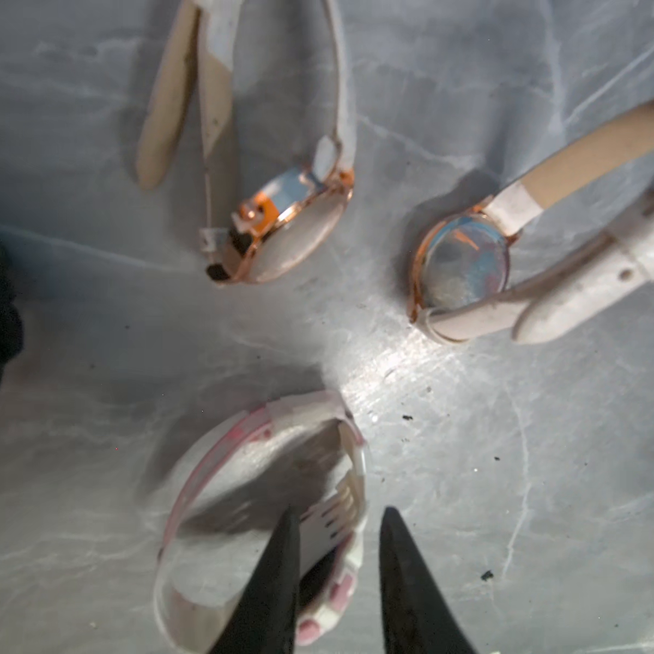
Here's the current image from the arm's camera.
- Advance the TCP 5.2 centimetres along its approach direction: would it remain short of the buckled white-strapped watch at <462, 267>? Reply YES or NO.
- NO
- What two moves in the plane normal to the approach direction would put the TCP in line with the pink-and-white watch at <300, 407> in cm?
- 1.2 centimetres to the left and 2.2 centimetres up to line up with the pink-and-white watch at <300, 407>.
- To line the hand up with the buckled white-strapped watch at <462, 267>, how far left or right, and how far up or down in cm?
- About 3.3 centimetres to the right and 5.5 centimetres up.
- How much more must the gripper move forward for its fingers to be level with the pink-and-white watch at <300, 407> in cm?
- Approx. 1.9 centimetres.
